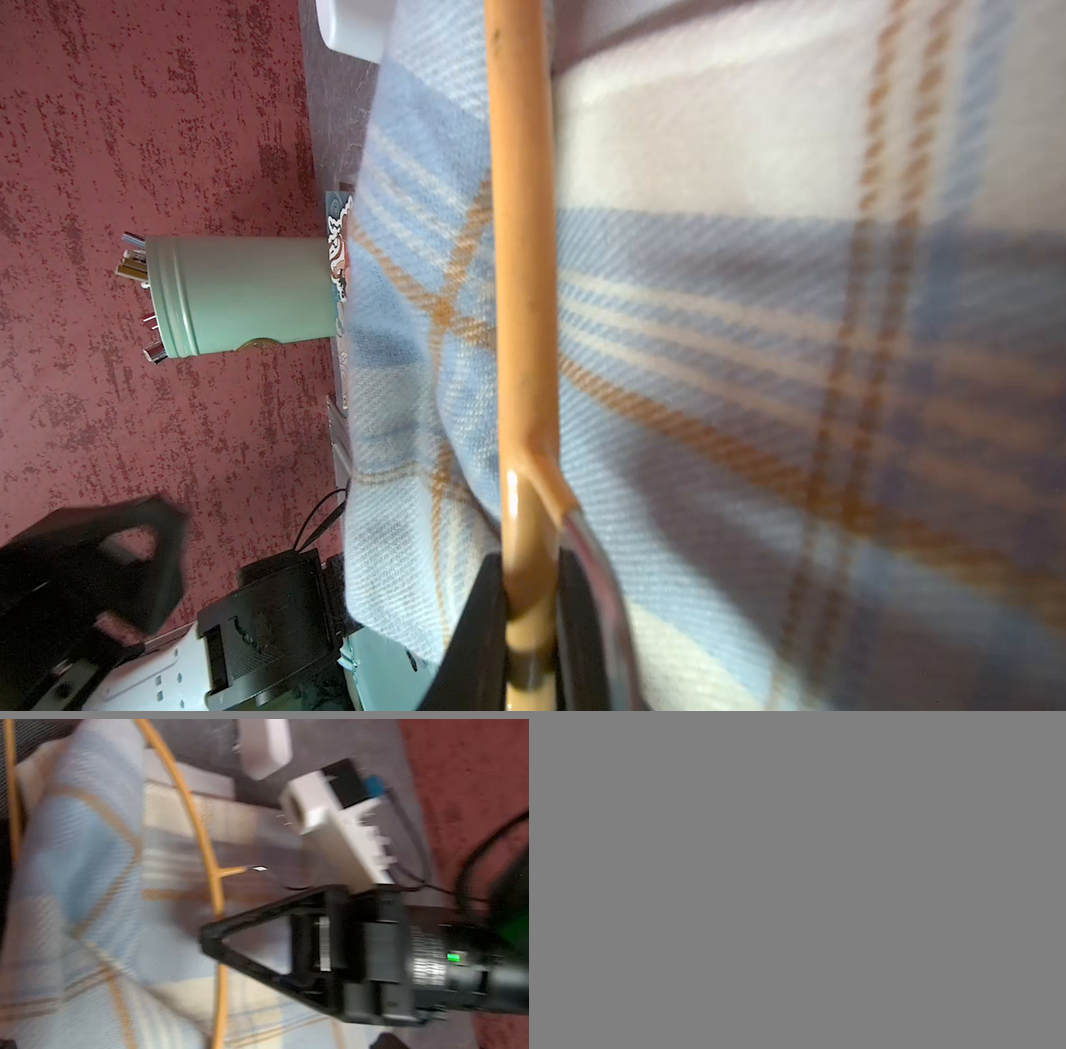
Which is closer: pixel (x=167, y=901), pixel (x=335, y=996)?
pixel (x=335, y=996)

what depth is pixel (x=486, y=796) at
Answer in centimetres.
75.8 centimeters

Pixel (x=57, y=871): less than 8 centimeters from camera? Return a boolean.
false

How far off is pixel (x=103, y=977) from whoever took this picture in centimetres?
18.9 centimeters

